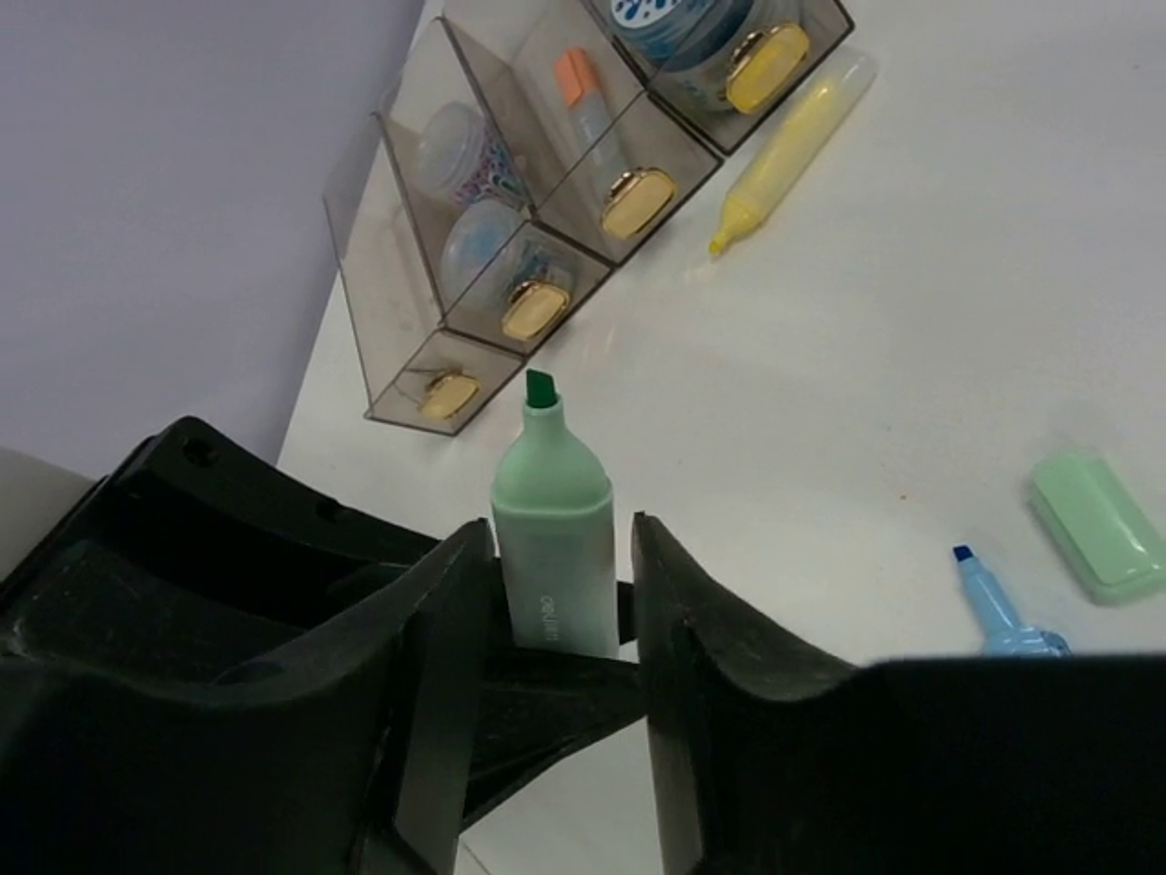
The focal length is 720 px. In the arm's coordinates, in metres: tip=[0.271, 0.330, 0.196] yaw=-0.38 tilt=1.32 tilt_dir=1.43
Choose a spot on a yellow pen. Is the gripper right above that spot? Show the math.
Yellow pen: pixel (787, 150)
Going straight down, the gripper lands at: (886, 607)
Offset right in the picture ≈ -0.004 m
Offset up in the picture ≈ 0.200 m
Picture right, in the arm's axes = (cos(yaw), sin(yaw)) = (cos(-0.38), sin(-0.38)) = (0.929, -0.371)
Picture up, in the arm's axes = (-sin(yaw), cos(yaw)) = (0.371, 0.929)
Move = offset right · picture right + offset up · picture up = -0.004 · (0.929, -0.371) + 0.200 · (0.371, 0.929) = (0.070, 0.187) m
Target = tip + move = (0.271, 0.330) + (0.070, 0.187) = (0.341, 0.517) m
Length of the move = √(0.070² + 0.187²) = 0.200 m
Lined up (within 0.02 m)? 0.200 ≥ 0.02, so no
